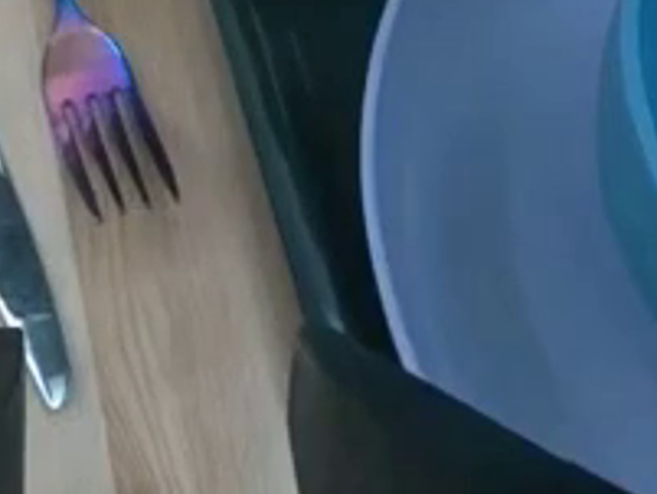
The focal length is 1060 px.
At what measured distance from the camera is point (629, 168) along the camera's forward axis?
0.203 meters

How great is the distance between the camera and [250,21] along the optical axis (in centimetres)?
27.6

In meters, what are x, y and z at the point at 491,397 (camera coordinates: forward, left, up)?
(0.241, -0.032, -0.031)

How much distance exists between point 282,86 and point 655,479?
12.0 centimetres

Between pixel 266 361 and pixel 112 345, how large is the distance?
3.6 centimetres

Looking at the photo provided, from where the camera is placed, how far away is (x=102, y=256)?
10.10 inches

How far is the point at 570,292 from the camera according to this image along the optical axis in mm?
260

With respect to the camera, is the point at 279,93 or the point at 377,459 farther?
the point at 279,93

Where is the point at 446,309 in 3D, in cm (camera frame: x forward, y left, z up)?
(24.4, -2.4, -1.3)

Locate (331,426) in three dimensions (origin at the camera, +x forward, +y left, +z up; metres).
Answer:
(0.095, 0.000, -0.015)

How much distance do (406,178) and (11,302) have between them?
9.6cm

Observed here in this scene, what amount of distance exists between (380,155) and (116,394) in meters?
0.080

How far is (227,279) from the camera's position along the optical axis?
0.852ft

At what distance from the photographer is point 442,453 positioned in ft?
0.266

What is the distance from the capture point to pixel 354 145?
27.1 centimetres

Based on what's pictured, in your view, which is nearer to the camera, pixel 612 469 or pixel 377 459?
pixel 377 459

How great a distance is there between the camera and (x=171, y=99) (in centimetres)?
27.5

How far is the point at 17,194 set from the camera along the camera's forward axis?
25.9 cm

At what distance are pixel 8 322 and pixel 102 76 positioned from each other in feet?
0.229

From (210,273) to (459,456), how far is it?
0.182m
